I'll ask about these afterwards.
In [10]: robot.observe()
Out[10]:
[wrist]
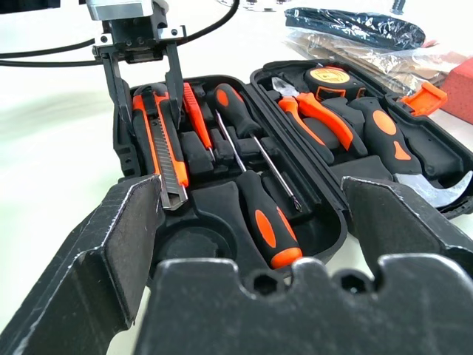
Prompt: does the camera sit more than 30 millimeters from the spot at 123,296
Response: Yep

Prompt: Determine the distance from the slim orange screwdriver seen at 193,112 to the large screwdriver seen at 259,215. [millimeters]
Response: 132 millimeters

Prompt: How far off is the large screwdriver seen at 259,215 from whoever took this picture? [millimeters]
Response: 202 millimeters

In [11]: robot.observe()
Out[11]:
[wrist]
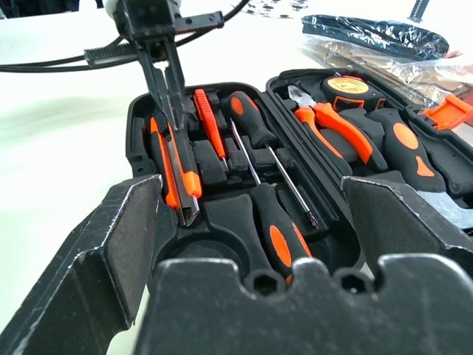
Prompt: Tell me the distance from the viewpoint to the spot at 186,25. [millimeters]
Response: 233 millimeters

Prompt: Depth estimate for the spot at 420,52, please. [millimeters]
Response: 381 millimeters

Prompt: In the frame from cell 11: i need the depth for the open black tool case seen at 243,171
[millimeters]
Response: 242 millimeters

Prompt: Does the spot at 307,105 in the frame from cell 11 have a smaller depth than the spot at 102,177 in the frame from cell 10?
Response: Nope

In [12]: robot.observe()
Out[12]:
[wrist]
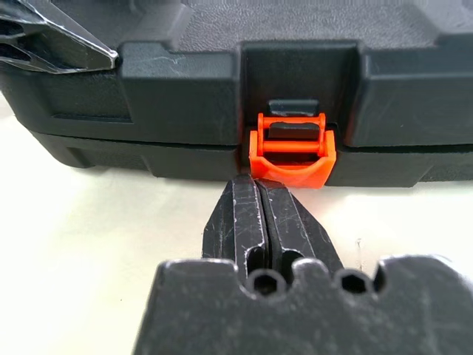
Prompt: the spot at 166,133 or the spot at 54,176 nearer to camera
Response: The spot at 166,133

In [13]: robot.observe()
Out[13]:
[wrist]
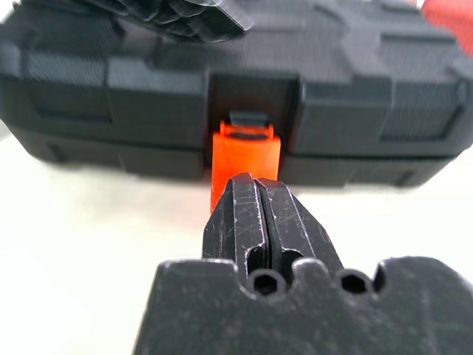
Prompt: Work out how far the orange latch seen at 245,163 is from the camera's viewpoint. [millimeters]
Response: 108 millimeters

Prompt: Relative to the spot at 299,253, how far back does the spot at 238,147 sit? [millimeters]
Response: 46 millimeters

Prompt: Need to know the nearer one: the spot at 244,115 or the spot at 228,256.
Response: The spot at 228,256

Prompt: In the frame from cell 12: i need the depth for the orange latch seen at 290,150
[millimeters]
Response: 100 millimeters

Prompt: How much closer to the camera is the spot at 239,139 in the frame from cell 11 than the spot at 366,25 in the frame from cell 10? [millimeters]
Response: 141 millimeters

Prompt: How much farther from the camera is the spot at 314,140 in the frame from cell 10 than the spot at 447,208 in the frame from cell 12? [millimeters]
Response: 140 millimeters

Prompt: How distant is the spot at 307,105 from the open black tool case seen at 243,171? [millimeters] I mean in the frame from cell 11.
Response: 119 millimeters

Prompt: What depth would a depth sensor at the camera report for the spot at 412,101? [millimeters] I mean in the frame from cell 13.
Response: 120 millimeters

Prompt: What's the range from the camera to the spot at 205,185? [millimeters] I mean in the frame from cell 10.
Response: 244 millimeters

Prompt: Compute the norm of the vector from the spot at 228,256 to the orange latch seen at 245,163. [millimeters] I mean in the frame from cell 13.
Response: 52 millimeters

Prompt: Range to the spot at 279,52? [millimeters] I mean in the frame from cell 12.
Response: 91 millimeters

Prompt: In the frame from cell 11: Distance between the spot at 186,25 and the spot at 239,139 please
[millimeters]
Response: 104 millimeters

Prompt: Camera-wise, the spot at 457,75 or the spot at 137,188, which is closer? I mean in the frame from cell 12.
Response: The spot at 457,75

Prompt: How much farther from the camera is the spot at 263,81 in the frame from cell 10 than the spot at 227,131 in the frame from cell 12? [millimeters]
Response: 246 millimeters

